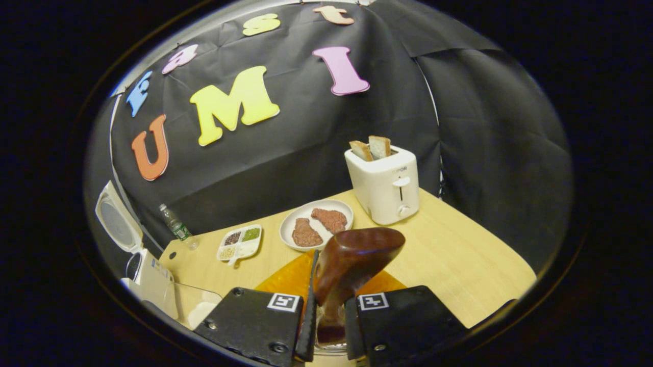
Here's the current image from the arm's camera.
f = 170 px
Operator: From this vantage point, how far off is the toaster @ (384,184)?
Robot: 29.3 centimetres
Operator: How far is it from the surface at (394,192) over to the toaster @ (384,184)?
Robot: 2.9 centimetres
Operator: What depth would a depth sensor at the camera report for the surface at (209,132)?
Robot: 49.1 centimetres
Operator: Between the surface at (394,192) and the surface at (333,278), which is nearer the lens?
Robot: the surface at (333,278)
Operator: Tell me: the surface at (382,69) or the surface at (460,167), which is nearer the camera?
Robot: the surface at (382,69)
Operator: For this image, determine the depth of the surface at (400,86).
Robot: 58.4 centimetres
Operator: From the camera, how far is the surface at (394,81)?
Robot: 57.1 centimetres
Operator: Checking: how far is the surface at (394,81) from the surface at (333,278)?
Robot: 84.8 centimetres
